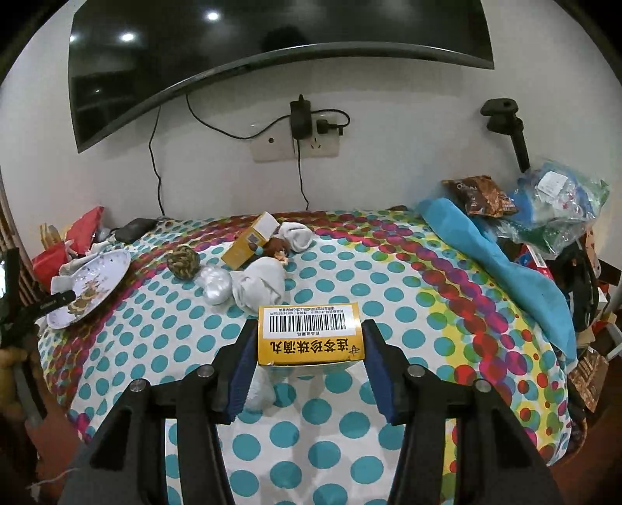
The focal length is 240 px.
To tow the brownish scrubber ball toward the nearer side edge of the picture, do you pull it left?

yes

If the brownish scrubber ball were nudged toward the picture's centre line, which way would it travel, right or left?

right

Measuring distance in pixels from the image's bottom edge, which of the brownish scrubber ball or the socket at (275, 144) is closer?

the brownish scrubber ball

